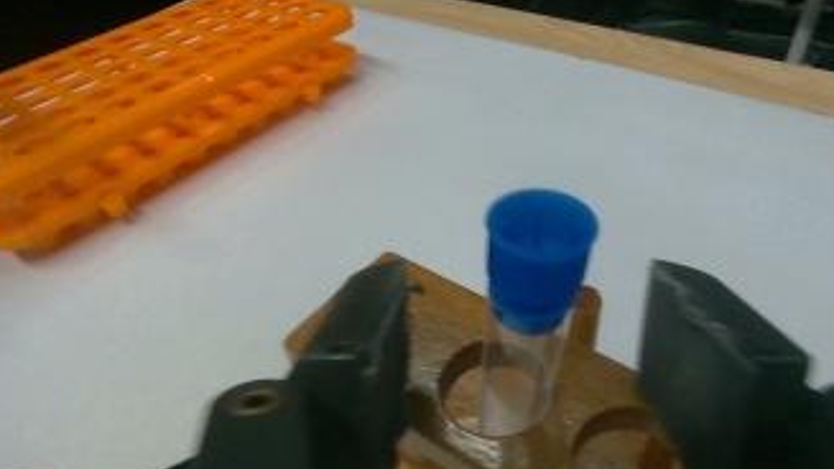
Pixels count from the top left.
Of the two upright gridlines in a rule-of-thirds overlay, which one, left or right, is more distant from the orange rack located at [100, 118]?
right

Should the operator aim the camera further left or right to push the orange rack located at [100, 118] out of the frame sooner?
right

